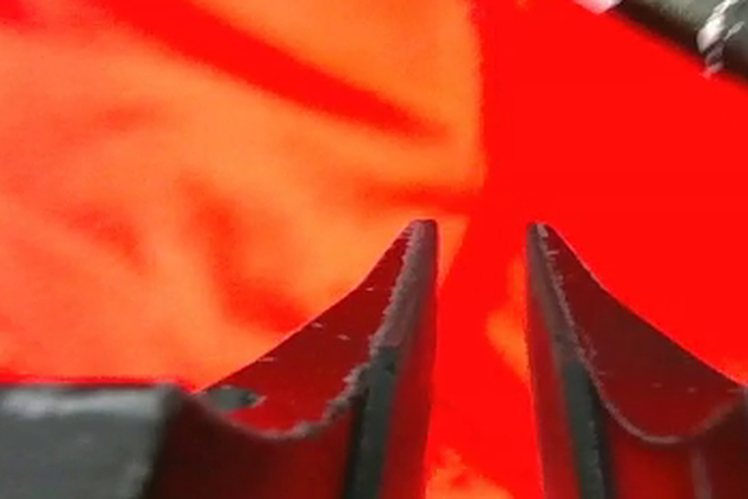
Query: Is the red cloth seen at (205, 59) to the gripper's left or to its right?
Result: Left
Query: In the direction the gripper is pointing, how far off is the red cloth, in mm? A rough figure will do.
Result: 59 millimeters
